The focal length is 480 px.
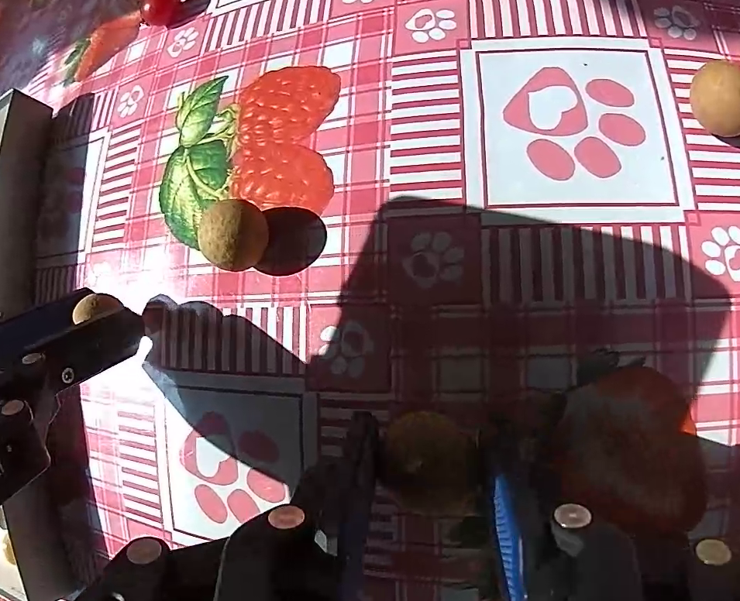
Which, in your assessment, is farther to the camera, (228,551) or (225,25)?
(225,25)

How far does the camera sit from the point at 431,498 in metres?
0.11

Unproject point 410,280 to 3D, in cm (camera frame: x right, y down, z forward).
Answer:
(1.3, -0.6, 15.1)

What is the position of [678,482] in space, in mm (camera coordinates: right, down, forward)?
(93, 57, 116)

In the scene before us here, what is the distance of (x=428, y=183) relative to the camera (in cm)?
15.3

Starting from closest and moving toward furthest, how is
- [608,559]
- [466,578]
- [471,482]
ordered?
[608,559] < [471,482] < [466,578]

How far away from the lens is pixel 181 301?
180mm

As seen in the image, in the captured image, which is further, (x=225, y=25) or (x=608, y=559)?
(x=225, y=25)

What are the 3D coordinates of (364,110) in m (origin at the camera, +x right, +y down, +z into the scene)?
(-0.003, -0.069, 0.164)

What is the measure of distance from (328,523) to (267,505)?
0.299ft

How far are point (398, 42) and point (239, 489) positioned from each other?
7.02 inches

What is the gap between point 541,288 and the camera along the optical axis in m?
0.14

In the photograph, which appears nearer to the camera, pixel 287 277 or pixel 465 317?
pixel 465 317

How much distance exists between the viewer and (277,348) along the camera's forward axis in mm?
164

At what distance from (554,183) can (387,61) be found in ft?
0.26

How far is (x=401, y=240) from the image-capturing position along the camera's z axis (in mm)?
153

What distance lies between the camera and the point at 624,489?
122 millimetres

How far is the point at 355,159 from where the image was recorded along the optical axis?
16.3cm

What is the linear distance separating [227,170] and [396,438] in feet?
0.41

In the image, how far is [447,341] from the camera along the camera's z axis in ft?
0.48

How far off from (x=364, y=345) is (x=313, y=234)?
0.04 meters

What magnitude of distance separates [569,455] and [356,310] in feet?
0.27

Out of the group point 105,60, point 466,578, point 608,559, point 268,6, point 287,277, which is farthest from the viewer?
point 105,60
